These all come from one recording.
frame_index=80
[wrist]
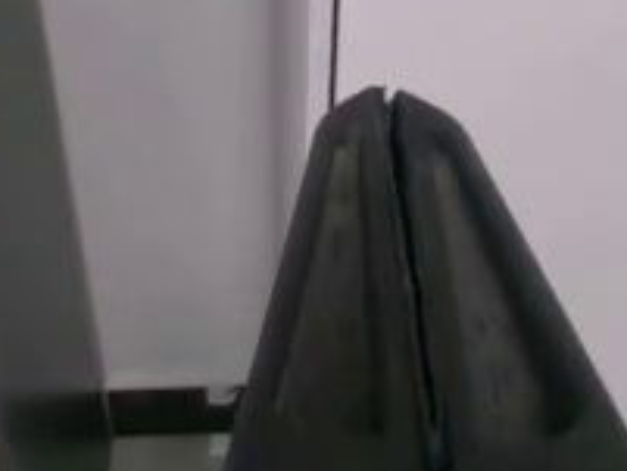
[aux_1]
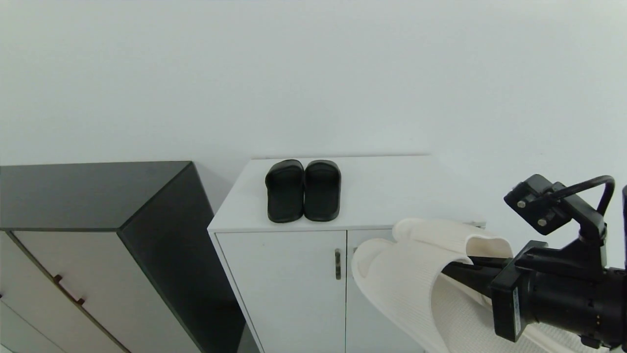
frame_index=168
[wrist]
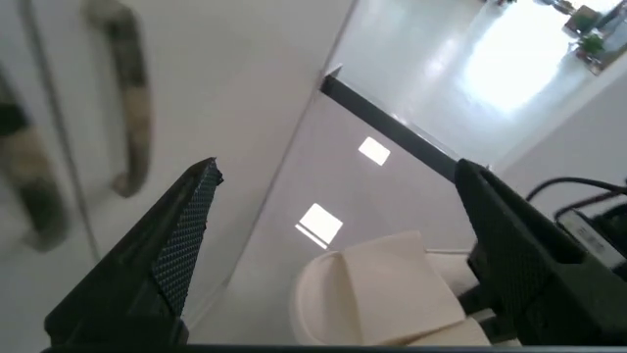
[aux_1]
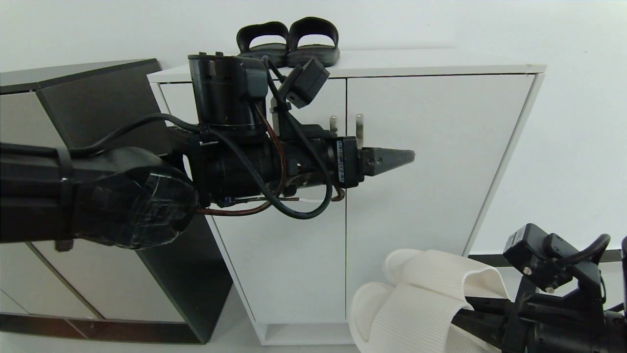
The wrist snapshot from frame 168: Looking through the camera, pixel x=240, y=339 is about 29.5 inches away.
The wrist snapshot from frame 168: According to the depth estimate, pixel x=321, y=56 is 15.8 inches from the camera.
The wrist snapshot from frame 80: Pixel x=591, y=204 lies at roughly 20.6 inches from the camera.
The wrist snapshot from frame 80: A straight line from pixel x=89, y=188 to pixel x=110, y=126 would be 2.7 inches long.
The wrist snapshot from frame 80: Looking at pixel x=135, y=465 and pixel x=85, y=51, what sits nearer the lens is pixel x=85, y=51.
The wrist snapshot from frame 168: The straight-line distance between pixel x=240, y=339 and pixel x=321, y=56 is 26.0 inches.
